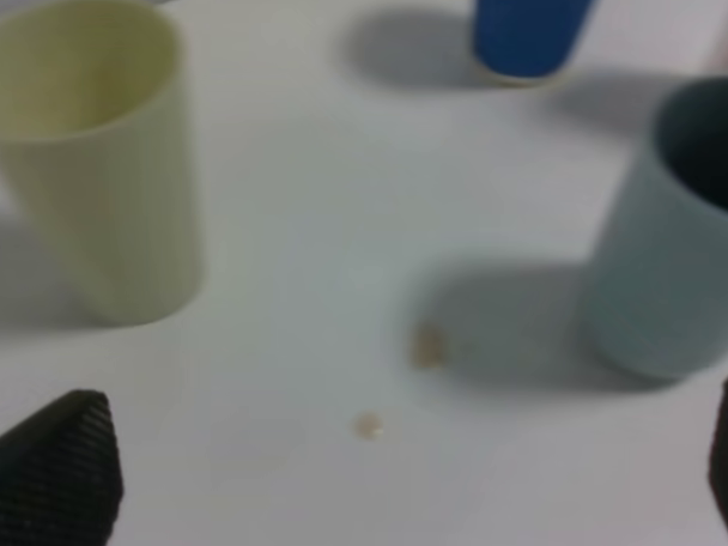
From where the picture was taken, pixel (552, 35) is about 0.435 m away.
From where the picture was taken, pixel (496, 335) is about 0.365 m away.
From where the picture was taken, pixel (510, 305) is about 0.376 m away.
